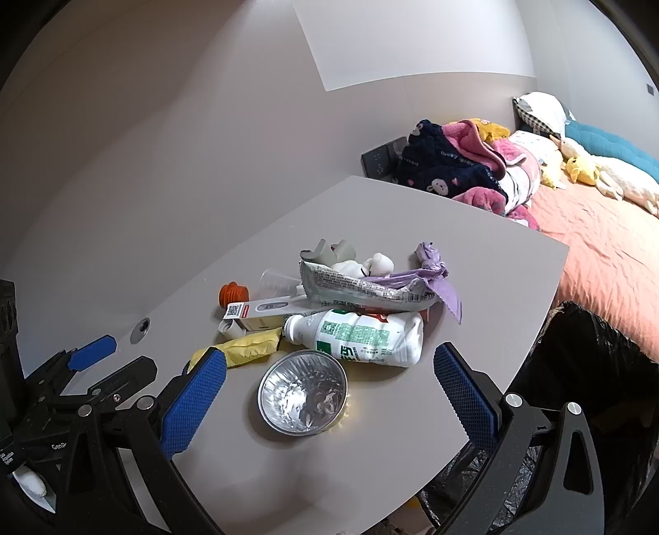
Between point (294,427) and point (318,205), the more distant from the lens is point (318,205).
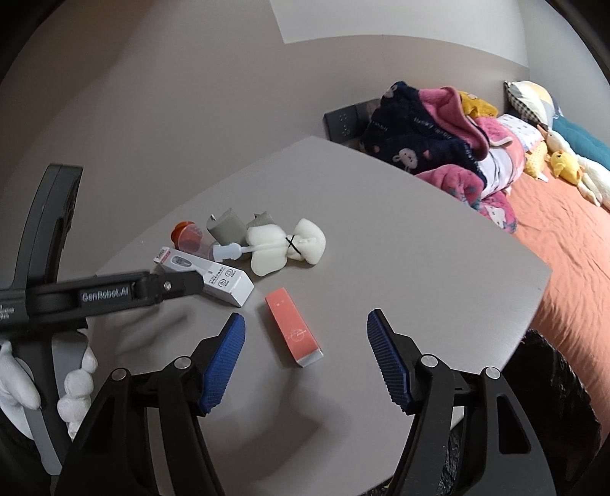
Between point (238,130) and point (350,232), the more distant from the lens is point (238,130).
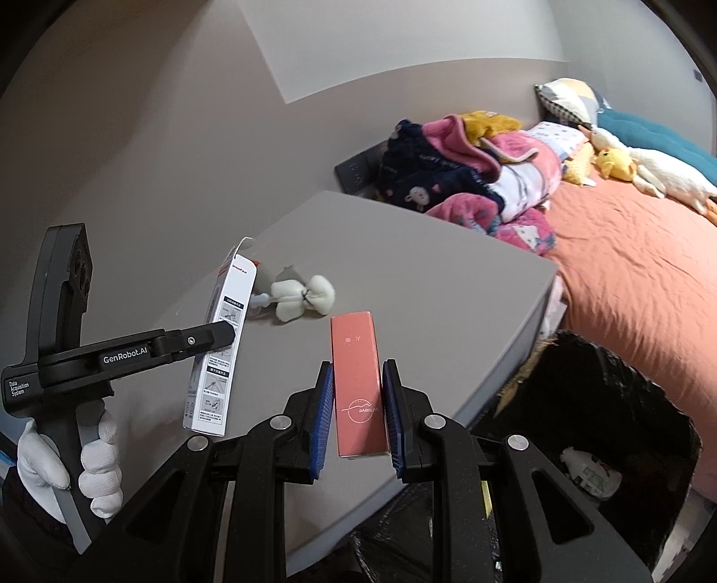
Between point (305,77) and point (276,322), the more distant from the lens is point (305,77).
